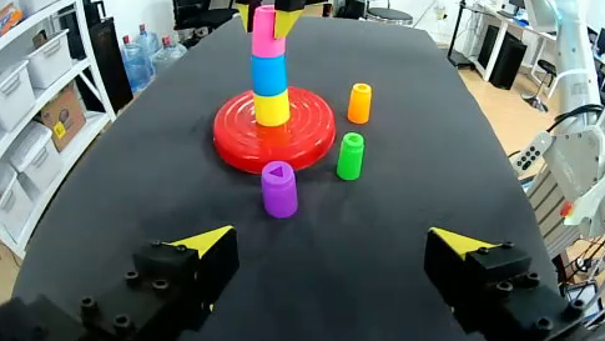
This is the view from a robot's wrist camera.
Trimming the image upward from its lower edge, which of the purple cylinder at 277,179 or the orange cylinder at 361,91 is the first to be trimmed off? the purple cylinder
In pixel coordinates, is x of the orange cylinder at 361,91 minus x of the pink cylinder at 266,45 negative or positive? positive
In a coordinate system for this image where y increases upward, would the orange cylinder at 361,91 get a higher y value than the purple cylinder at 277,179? yes
